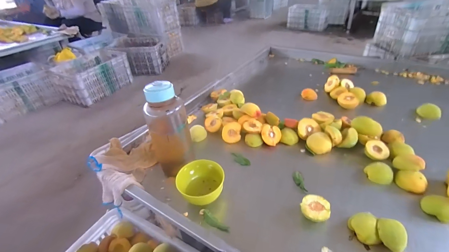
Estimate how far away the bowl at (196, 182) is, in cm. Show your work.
Edges: (175, 181), (224, 181)
Physical span ~ 12.0 cm
Span in pixels = 224 - 175 = 49 px
Focal length ~ 230 px
Distance = focal length * physical span / span in pixels = 230 * 12.0 / 49 = 56.3 cm
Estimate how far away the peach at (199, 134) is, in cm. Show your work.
Edges: (190, 133), (207, 133)
Physical span ~ 5.5 cm
Span in pixels = 207 - 190 = 17 px
Distance = focal length * physical span / span in pixels = 230 * 5.5 / 17 = 74.4 cm
